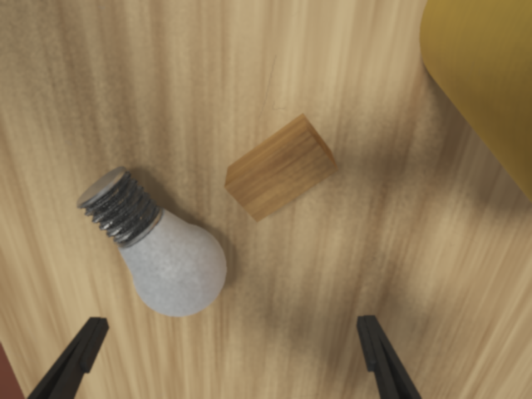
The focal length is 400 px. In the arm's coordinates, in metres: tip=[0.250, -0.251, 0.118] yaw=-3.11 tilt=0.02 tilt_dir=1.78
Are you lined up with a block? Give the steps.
Block: pixel (280, 169)
Where the gripper would land: (243, 191)
Offset right in the picture ≈ 0.015 m
Offset up in the picture ≈ 0.011 m
Picture right, in the arm's axes = (cos(yaw), sin(yaw)) = (cos(-3.11), sin(-3.11)) = (-1.000, -0.032)
Picture up, in the arm's axes = (-sin(yaw), cos(yaw)) = (0.032, -1.000)
Move = offset right · picture right + offset up · picture up = 0.015 · (-1.000, -0.032) + 0.011 · (0.032, -1.000) = (-0.015, -0.011) m
New position = tip + move = (0.250, -0.251) + (-0.015, -0.011) = (0.235, -0.262) m
Length of the move = √((-0.015)² + (-0.011)²) = 0.019 m
Lined up (within 0.02 m)? 0.019 < 0.02, so yes
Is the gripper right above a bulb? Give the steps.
Bulb: pixel (156, 246)
Where the gripper would land: (243, 191)
Offset right in the picture ≈ -0.037 m
Offset up in the picture ≈ -0.018 m
Picture right, in the arm's axes = (cos(yaw), sin(yaw)) = (cos(-3.11), sin(-3.11)) = (-1.000, -0.032)
Picture up, in the arm's axes = (-sin(yaw), cos(yaw)) = (0.032, -1.000)
Move = offset right · picture right + offset up · picture up = -0.037 · (-1.000, -0.032) + (-0.018) · (0.032, -1.000) = (0.036, 0.019) m
New position = tip + move = (0.250, -0.251) + (0.036, 0.019) = (0.286, -0.232) m
Length of the move = √(0.036² + 0.019²) = 0.041 m
Lined up (within 0.02 m)? 0.041 ≥ 0.02, so no
